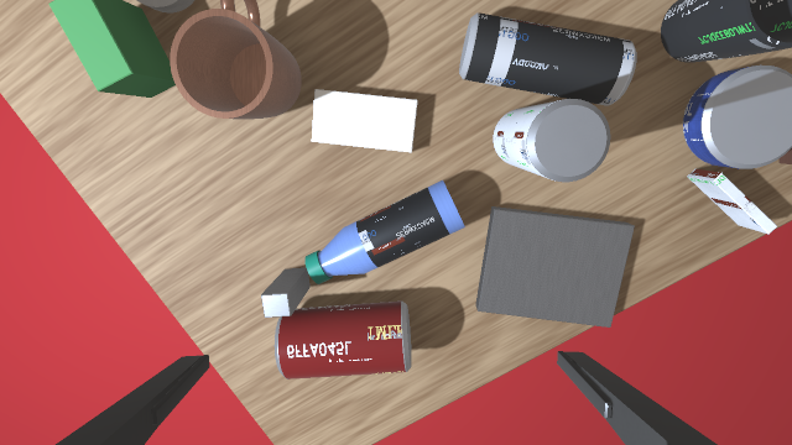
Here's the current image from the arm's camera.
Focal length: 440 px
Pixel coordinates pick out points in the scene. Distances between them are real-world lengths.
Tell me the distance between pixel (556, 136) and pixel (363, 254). 19.1 cm
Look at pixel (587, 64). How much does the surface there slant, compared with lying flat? 5 degrees
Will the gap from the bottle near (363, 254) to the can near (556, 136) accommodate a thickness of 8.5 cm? no
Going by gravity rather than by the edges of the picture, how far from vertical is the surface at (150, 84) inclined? 0 degrees
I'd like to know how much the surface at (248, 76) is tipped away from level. 0 degrees
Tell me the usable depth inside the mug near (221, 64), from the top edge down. 8.8 cm
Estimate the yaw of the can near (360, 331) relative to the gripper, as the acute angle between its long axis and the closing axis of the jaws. 5 degrees
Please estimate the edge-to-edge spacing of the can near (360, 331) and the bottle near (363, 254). 2.4 cm
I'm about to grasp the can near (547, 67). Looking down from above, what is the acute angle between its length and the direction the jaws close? 10 degrees
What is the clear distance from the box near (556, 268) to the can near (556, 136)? 4.1 cm
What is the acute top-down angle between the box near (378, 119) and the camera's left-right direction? 6 degrees
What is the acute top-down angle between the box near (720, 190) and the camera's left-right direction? 41 degrees
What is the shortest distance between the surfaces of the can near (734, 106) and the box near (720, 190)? 0.8 cm
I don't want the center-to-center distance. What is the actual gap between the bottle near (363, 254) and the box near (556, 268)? 2.6 cm
